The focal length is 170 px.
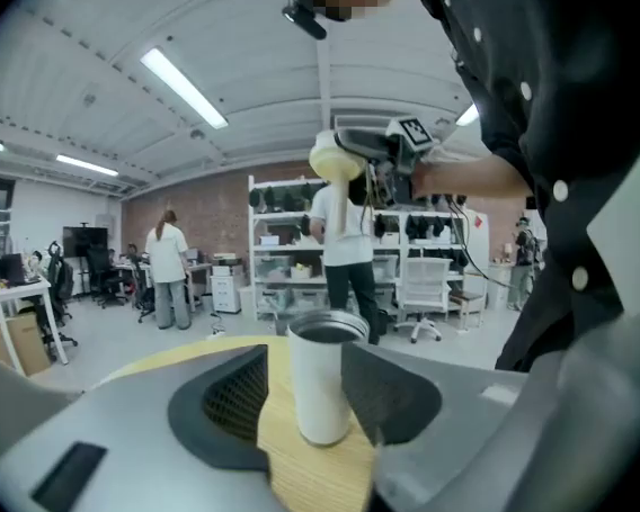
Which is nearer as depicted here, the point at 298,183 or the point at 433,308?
the point at 433,308

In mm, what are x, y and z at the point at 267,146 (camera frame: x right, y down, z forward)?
(-959, -2077, 2814)

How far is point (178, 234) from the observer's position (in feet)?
5.562

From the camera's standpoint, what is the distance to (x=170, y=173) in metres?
2.901

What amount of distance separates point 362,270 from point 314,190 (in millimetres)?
1327

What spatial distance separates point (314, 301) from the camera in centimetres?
221.0

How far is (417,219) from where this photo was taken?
2100 millimetres

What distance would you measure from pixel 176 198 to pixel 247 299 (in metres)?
2.855

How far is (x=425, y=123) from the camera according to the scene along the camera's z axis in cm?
207.6

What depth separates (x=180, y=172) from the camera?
2849mm

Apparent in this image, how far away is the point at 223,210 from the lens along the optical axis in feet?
9.464

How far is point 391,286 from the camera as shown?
2.193m

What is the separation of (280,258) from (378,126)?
2311mm

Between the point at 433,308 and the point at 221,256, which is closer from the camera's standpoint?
the point at 433,308

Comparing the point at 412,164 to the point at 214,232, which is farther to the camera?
the point at 214,232

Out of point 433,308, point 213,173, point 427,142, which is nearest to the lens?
point 427,142

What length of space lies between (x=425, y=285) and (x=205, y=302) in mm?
3140

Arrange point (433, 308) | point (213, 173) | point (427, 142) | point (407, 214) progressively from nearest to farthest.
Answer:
point (427, 142) < point (433, 308) < point (407, 214) < point (213, 173)

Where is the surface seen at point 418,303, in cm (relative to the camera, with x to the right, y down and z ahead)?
(103.6, 49.0, 163.6)

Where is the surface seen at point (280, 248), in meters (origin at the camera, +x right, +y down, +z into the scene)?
(-0.529, -0.105, 2.213)

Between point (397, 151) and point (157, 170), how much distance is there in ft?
16.135

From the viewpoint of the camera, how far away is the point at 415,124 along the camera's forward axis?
22.4 cm

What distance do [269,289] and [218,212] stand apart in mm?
1964
